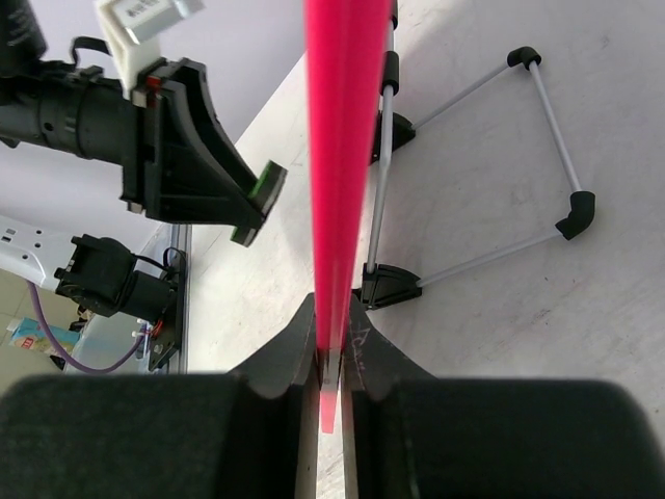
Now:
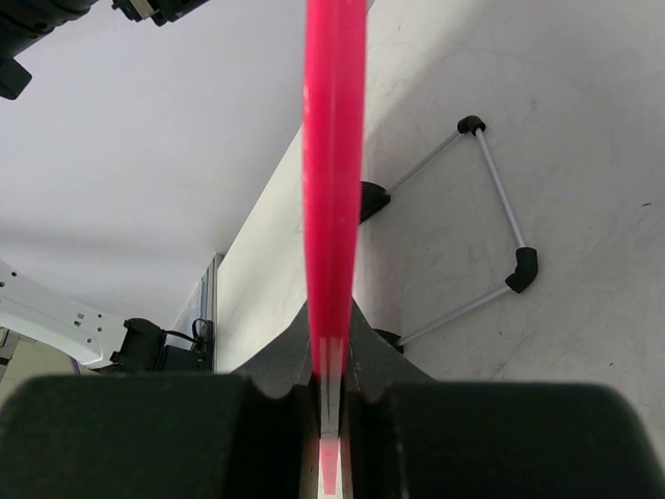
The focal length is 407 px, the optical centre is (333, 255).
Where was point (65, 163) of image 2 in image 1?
hidden
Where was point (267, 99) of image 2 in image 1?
[269, 17]
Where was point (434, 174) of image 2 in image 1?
[472, 110]
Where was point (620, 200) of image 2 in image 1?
out of view
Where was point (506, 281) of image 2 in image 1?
[556, 225]
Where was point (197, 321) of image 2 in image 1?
[169, 250]
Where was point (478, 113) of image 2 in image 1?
[534, 46]
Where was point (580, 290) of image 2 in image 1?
[649, 239]
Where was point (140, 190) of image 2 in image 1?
hidden
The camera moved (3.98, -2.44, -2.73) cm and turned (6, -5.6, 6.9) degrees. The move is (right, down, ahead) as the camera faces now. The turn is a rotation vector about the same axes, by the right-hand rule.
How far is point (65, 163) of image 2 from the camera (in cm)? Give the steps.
Same point in image 1: hidden, so can't triangulate
Estimated depth ≈ 70.7 cm
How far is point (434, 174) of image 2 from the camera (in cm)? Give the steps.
Same point in image 1: (472, 110)
Lens distortion: small
Without the rotation = (472, 110) rotated by (-6, 5.6, -6.9) degrees = (496, 134)
Shift in x = 496 − 434 = 62 px
Pixels from centre = 496 − 333 = 163 px
Depth = (focal length × move right − pixels from centre × move ahead) / shift = (407 × 3.98 − 163 × (-2.73)) / 62 = (1619.86 − (-444.99)) / 62 = 2064.85 / 62 = 33.3 cm
